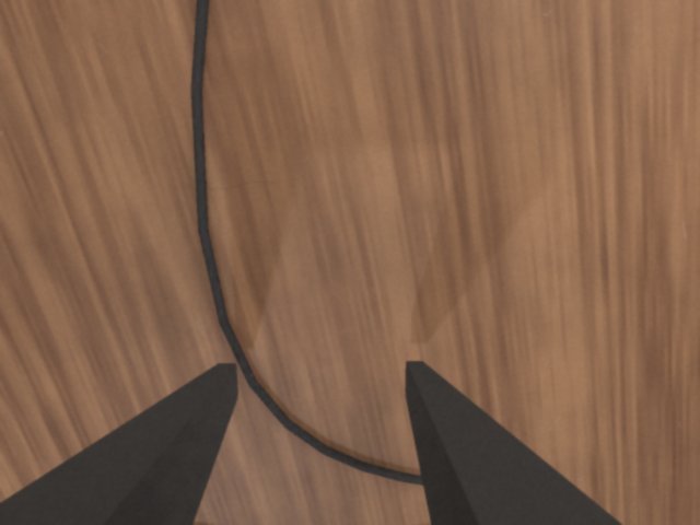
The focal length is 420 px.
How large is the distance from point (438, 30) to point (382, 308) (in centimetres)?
10.3

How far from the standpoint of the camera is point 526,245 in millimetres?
165

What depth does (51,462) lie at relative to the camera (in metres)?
0.18

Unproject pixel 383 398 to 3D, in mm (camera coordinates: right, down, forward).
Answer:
(14, 59, 181)

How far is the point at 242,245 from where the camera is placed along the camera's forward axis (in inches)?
6.36

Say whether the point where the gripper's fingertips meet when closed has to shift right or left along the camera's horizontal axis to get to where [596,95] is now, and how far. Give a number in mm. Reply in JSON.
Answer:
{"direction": "right", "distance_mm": 100}

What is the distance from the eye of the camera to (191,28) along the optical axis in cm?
14.2

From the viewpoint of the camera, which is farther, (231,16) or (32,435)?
(32,435)

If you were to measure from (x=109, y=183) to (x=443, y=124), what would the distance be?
12.4 cm

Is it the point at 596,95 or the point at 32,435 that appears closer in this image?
the point at 596,95

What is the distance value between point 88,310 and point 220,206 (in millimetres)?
69

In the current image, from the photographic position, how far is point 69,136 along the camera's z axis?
0.15 metres

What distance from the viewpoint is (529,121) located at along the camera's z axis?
0.15 metres

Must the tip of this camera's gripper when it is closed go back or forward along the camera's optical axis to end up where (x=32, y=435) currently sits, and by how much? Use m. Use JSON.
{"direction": "forward", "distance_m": 0.020}

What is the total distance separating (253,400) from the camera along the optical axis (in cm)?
17.9

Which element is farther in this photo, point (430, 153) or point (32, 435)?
point (32, 435)

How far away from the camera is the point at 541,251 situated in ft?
0.54

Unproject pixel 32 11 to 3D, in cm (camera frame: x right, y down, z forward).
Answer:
(-10.6, -8.3, 13.9)

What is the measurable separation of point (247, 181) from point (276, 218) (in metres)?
0.02

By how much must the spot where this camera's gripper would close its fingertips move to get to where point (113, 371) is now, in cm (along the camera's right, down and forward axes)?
(-8.7, 0.1, 1.3)

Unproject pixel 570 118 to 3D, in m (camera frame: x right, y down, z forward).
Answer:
(0.080, -0.052, 0.153)

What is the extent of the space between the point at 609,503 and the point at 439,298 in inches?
5.33

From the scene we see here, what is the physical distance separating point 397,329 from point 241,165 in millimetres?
89

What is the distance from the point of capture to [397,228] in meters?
0.16

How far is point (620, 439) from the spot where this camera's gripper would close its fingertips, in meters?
0.14
